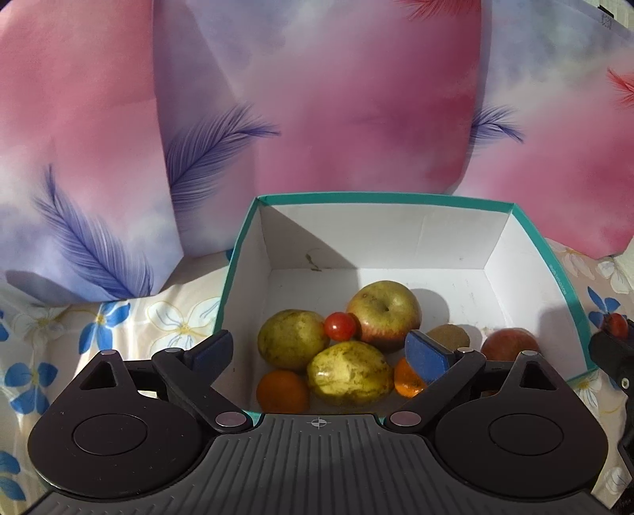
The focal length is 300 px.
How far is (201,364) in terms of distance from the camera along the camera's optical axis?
0.330ft

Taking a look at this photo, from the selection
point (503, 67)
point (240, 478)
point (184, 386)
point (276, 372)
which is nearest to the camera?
point (240, 478)

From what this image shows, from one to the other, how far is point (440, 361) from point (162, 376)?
0.310 feet

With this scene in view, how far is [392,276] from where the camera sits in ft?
1.117

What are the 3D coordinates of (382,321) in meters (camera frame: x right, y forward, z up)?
(0.054, 0.238, -0.049)

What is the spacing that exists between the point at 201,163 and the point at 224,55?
0.122 meters

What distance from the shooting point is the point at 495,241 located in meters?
0.306

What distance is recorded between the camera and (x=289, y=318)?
0.780 feet

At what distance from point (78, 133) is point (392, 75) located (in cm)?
34.1

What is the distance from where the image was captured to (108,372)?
0.076m

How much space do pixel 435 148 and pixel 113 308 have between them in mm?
477

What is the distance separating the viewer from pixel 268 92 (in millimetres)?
269

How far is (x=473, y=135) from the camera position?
1.184 feet

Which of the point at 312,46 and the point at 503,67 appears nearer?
the point at 312,46

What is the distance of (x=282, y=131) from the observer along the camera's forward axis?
11.97 inches

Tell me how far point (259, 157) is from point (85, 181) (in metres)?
0.201

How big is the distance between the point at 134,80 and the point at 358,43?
226 mm

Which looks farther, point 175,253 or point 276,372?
point 175,253

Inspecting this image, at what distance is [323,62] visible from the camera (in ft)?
0.844

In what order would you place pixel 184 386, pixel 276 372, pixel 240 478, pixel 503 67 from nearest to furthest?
pixel 240 478, pixel 184 386, pixel 276 372, pixel 503 67

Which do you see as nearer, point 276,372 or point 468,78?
point 276,372

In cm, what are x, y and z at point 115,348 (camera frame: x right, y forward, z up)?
(-23.6, 27.7, -10.1)

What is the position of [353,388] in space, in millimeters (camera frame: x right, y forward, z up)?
(26, 200, -92)
